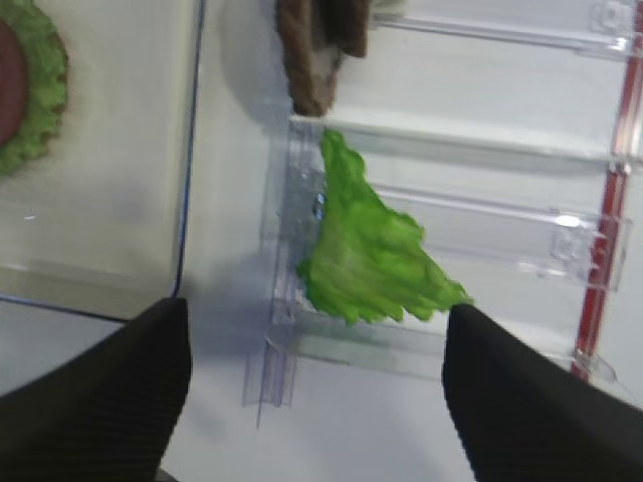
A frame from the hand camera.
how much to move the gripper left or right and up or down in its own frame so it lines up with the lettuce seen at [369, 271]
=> The in-plane displacement from the gripper axis to the lettuce seen at [369, 271] amounts to 2.0 cm right and 2.8 cm down.
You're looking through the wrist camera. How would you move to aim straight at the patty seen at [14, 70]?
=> Needs 15.5 cm left and 4.9 cm up to point at the patty seen at [14, 70].
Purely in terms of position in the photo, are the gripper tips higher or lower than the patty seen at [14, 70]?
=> In the photo, the gripper tips appear lower than the patty seen at [14, 70].
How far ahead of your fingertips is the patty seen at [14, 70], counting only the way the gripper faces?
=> Approx. 15.7 cm.
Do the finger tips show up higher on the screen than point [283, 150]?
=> No.
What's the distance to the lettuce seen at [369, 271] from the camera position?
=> Depth: 21.1 cm.
